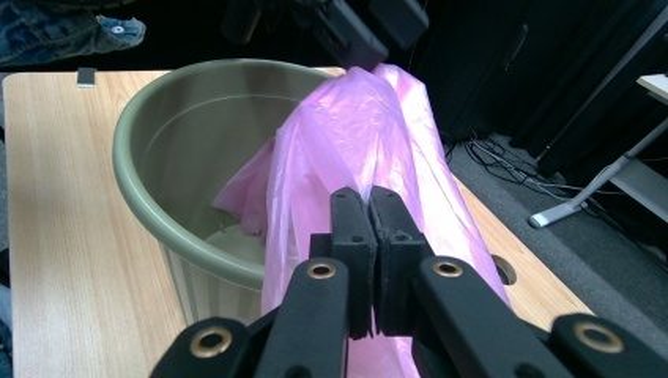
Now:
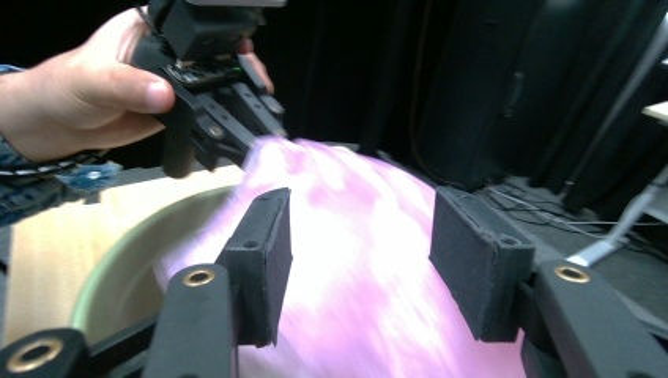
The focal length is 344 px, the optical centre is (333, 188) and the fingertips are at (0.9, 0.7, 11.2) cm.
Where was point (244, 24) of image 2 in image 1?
out of view
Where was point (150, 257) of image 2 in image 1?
[168, 115]
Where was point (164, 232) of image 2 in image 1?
[185, 92]
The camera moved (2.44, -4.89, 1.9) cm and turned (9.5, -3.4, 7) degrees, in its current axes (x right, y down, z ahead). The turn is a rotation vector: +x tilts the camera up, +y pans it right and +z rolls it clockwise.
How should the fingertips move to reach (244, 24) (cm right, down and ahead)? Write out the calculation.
In image 1: out of view, so can't triangulate
Depth by eye ≈ 20.6 cm
Right of the camera = (x - centre x) × depth / focal length = (244 - 333) × 20.6 / 344 = -5.3 cm
Down from the camera = (y - centre y) × depth / focal length = (24 - 188) × 20.6 / 344 = -9.8 cm
From the fingertips = (right, down, depth) - fingertips = (-5.3, -9.8, 20.6) - (0.9, 0.7, 11.2) = (-6.2, -10.5, 9.4) cm
If I closed now, would that point be between the fingertips? no
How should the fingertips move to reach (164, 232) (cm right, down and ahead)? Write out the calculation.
In image 1: (185, 92)
Lens distortion: small
With the camera's turn undone = (185, 92) rotated by (-9.5, 3.4, -7) degrees = (206, 169)
Disparity in y = 169 - 232 = -63 px
Pixels from centre = 169 - 188 = -19 px
Depth = (focal length × move down - pixels from centre × move ahead) / disparity = (344 × (-4.89) - (-19) × 1.9) / (-63) = (-1682.16 - (-36.1)) / (-63) = -1646.06 / (-63) = 26.1 cm
Right of the camera = (x - centre x) × depth / focal length = (164 - 333) × 26.1 / 344 = -12.8 cm
Down from the camera = (y - centre y) × depth / focal length = (232 - 188) × 26.1 / 344 = 3.3 cm
From the fingertips = (right, down, depth) - fingertips = (-12.8, 3.3, 26.1) - (0.9, 0.7, 11.2) = (-13.7, 2.6, 14.9) cm
If I closed now, would that point be between the fingertips? no
